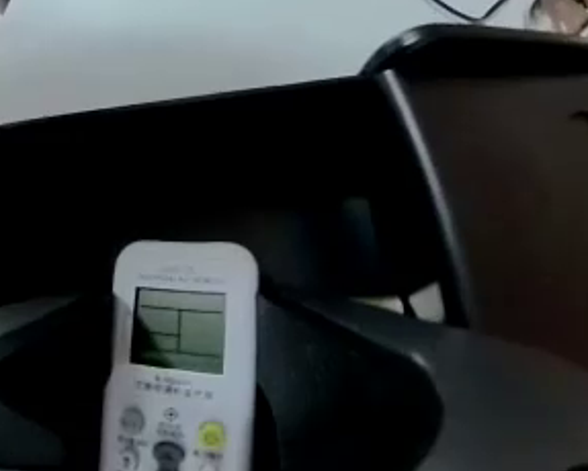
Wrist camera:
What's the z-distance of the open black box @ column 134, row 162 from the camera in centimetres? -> 9.8 cm
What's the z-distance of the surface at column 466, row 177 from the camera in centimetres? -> 9.0 cm
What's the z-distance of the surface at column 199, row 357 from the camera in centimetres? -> 9.8 cm
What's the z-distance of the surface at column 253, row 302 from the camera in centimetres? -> 10.1 cm
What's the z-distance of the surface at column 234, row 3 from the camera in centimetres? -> 16.9 cm
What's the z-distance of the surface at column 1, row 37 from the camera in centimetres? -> 11.9 cm
